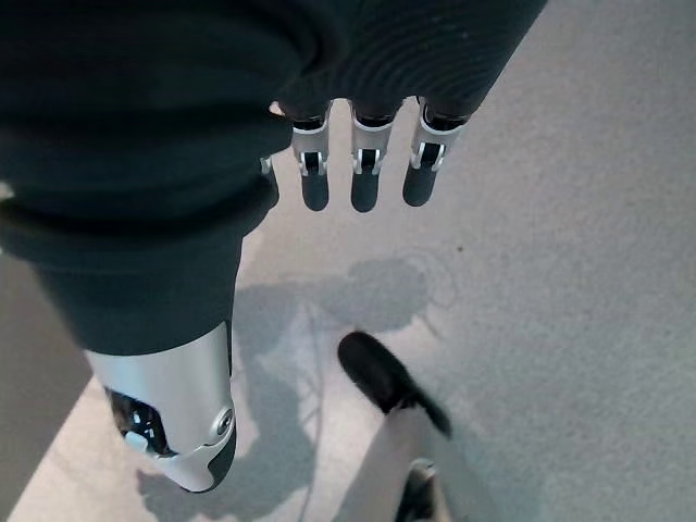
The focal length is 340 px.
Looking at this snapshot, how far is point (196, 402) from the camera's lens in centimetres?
11.2

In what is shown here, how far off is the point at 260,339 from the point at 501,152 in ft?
1.554

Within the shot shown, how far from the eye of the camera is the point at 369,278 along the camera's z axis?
53.7 centimetres

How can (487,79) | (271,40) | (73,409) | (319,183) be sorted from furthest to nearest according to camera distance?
(73,409) > (319,183) > (487,79) > (271,40)

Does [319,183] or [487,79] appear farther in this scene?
[319,183]

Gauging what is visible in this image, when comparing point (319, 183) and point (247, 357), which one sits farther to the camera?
point (247, 357)

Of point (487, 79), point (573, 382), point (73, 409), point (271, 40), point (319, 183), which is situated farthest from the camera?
point (73, 409)

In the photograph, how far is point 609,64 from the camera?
0.518 metres

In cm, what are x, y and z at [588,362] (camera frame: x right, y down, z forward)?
(35.0, 11.6, 47.1)

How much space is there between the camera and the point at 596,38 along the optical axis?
0.527 m

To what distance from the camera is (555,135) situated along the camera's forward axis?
1.699 feet

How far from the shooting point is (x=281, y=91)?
0.070 m

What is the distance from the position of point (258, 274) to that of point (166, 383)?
0.470 m

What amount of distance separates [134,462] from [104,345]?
60.7cm

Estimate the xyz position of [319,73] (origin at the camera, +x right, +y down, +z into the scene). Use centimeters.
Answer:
(-0.3, -4.7, 7.9)

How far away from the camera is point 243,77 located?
0.060 meters

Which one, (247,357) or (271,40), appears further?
(247,357)

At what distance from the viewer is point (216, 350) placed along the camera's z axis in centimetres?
10.5

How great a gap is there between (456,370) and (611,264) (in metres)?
0.260

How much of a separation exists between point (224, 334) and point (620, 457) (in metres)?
0.578

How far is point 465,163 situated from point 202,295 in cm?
54.0

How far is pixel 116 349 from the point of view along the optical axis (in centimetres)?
8.8

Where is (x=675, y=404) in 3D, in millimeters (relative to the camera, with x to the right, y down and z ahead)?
(450, 166, 446)
